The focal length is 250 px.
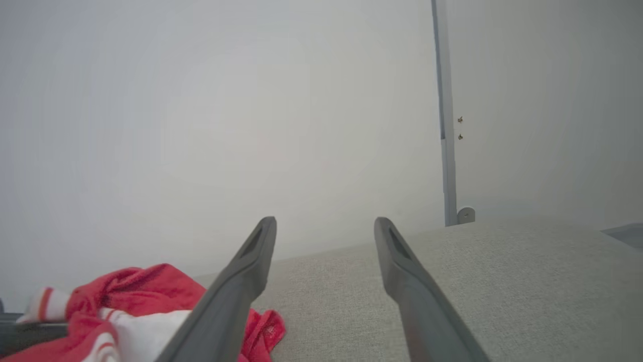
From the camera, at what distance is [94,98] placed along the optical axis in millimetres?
449

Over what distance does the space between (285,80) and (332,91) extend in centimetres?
8.6

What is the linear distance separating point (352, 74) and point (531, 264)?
0.374m

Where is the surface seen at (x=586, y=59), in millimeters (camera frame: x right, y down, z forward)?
(551, -250, 476)

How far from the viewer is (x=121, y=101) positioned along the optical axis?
1.479 ft

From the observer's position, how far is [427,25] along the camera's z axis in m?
0.415

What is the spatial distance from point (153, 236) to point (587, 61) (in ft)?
3.250

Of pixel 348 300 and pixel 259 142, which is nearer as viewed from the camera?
pixel 348 300

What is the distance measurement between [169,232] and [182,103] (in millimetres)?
276

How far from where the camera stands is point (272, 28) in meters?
0.417

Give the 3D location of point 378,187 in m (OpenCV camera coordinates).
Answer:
(0.120, 0.015, 0.508)

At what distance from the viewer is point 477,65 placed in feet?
1.575

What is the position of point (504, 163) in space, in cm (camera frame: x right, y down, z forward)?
(41.1, -3.8, 54.4)

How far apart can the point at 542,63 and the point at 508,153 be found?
0.189m

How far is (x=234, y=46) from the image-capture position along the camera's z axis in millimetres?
425

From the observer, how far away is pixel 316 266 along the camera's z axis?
0.354 m

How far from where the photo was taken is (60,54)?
1.392 ft

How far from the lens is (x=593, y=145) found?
20.91 inches

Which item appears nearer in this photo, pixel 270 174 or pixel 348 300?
pixel 348 300

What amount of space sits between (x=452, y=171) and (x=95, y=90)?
28.72 inches

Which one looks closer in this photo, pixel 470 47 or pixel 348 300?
pixel 348 300
